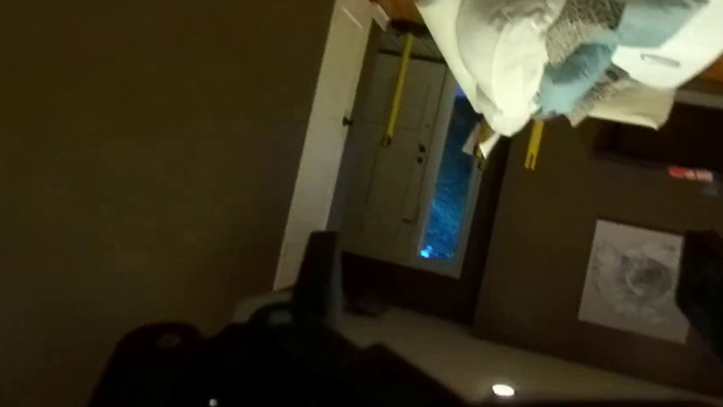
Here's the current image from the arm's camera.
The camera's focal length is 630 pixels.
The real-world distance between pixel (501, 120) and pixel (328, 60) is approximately 153 cm.
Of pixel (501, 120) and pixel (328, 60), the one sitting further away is pixel (328, 60).
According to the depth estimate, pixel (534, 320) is 540 cm from the camera.
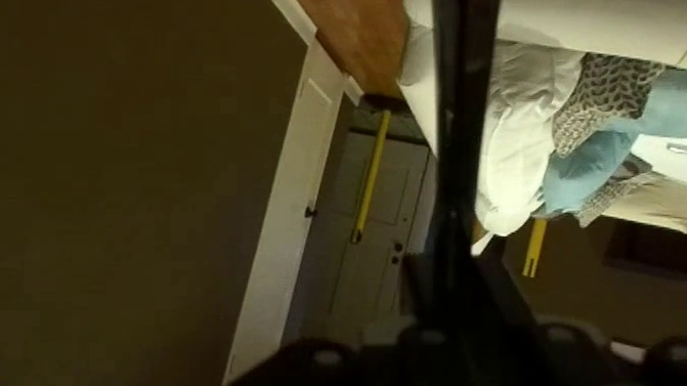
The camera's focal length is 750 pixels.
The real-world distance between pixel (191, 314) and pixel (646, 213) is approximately 206 cm.
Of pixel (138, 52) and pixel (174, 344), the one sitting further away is pixel (174, 344).
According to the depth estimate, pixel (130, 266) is 271 cm from the camera.
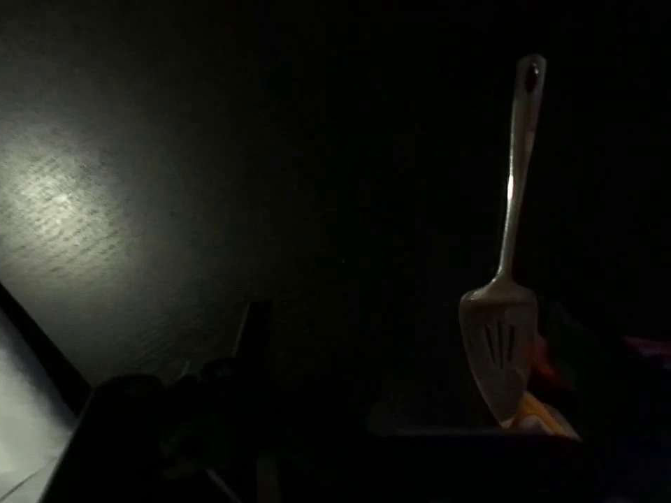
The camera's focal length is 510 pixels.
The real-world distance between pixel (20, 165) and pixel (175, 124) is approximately 11 cm.
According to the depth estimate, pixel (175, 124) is 33 cm from the camera.
